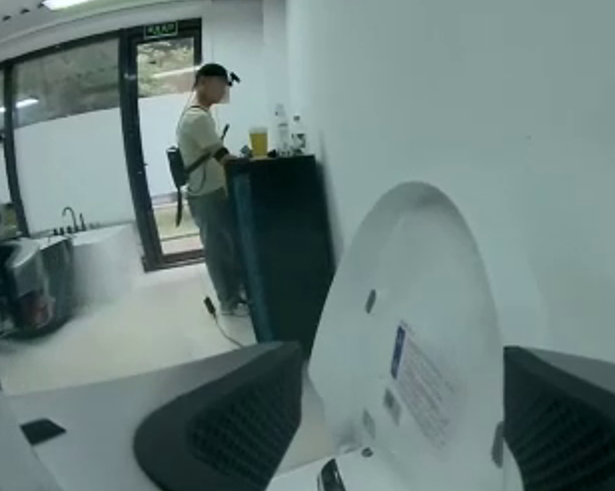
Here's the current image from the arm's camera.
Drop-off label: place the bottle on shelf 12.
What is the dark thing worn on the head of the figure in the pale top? A cap
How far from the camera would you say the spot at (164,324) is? Roughly 2.29 m from the viewpoint.
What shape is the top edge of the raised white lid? Rounded, like an arch
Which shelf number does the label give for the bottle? The label says the bottle goes on shelf 12.
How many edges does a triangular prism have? Nine edges
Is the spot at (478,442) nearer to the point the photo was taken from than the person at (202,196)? Yep
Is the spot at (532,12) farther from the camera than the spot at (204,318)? Nope
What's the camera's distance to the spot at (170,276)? It's roughly 3.24 m from the lens.
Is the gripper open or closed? The gripper is open, with a wide gap between its two jaws.
